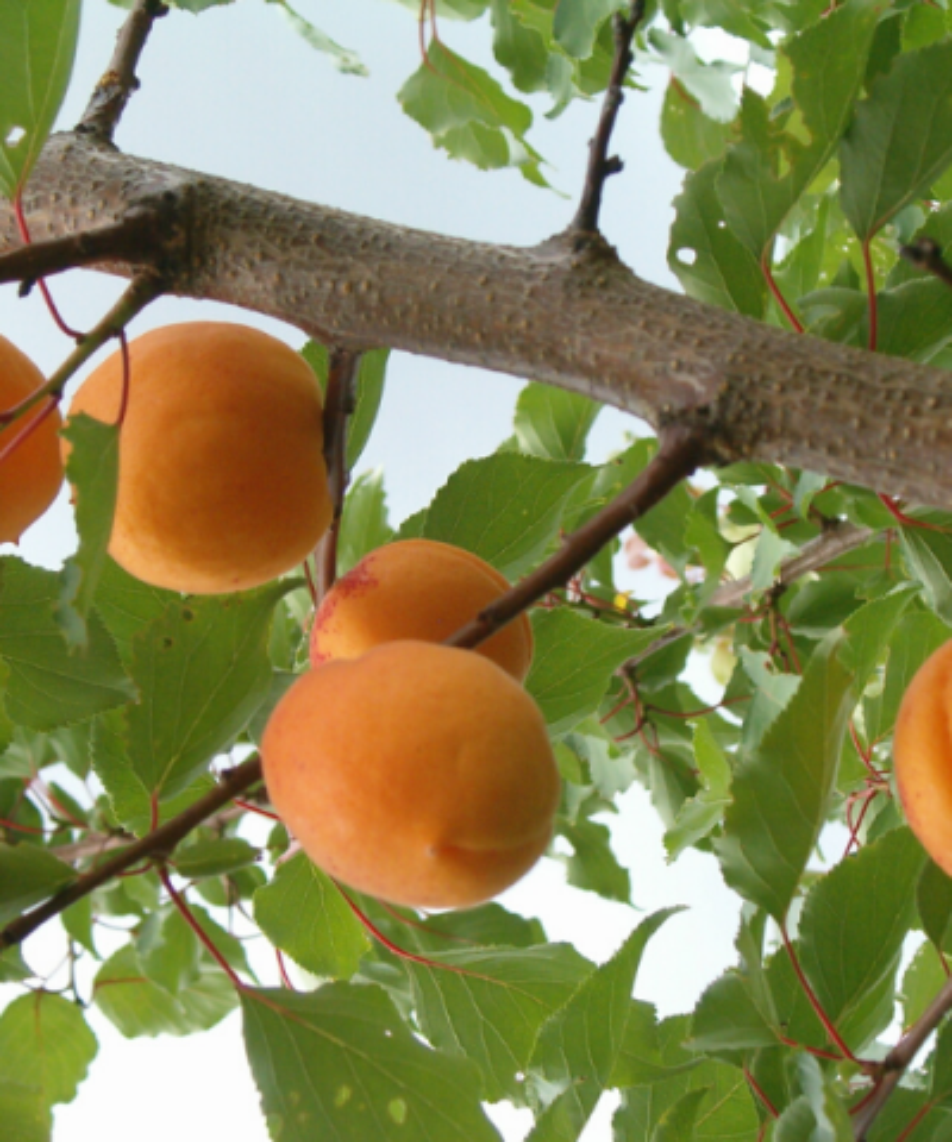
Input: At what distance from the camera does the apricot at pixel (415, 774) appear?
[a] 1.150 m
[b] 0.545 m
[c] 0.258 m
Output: c
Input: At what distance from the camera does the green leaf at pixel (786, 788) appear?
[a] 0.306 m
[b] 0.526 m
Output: a
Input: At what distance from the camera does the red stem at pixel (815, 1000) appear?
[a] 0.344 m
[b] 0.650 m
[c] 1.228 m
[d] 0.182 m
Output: a
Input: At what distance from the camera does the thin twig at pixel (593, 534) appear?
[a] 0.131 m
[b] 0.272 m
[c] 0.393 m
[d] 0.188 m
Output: b
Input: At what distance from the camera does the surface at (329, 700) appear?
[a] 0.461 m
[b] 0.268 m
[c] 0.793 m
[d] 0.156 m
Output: b
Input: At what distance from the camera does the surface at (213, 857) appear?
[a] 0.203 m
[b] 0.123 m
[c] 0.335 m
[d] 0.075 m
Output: c
